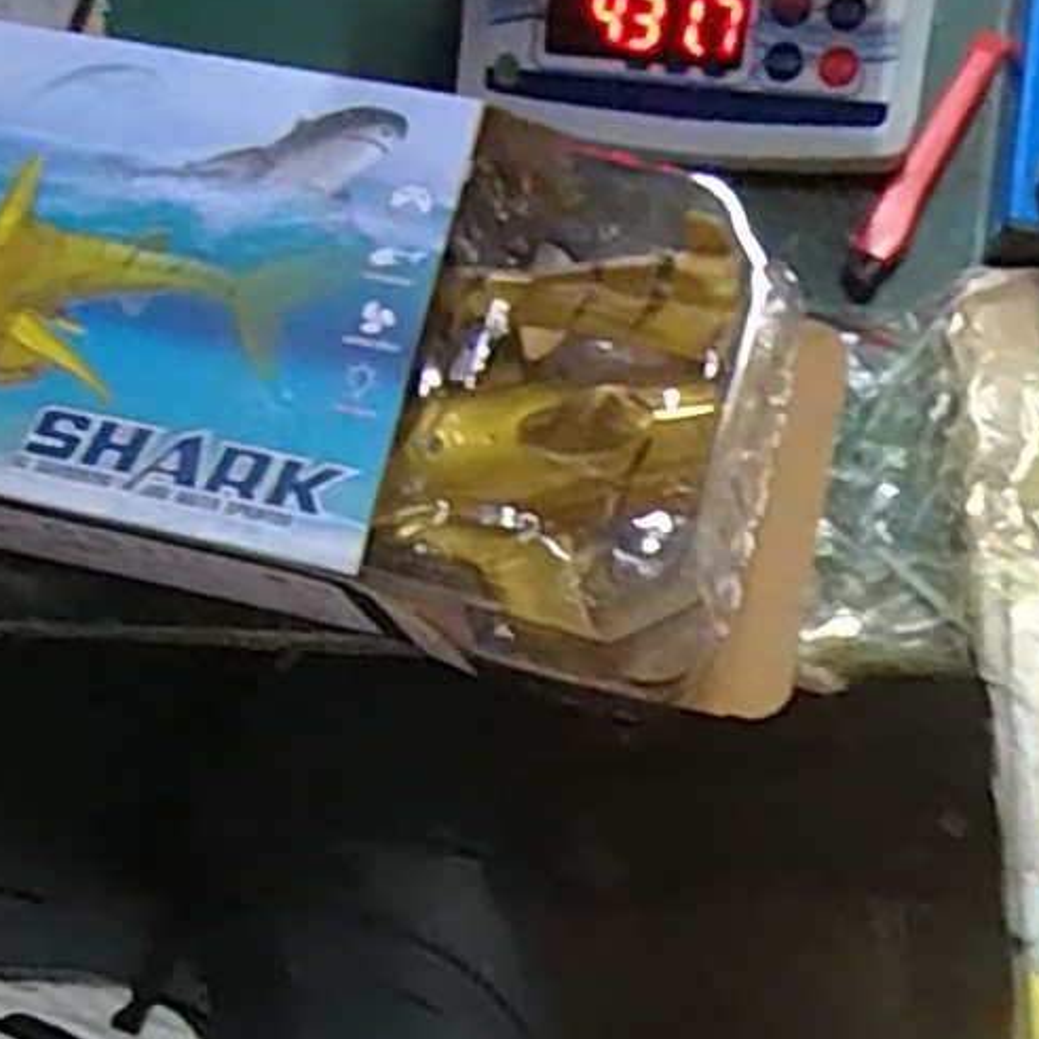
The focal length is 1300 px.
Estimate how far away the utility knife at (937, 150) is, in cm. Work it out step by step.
Edges: (1000, 32), (847, 298)
Physical size parallel to the image plane ≈ 11.8 cm
Apparent size = √((1000 - 847)² + (298 - 32)²) = 307 px
Depth = focal length × physical size / apparent size = 1300 × 11.8 / 307 = 50.0 cm
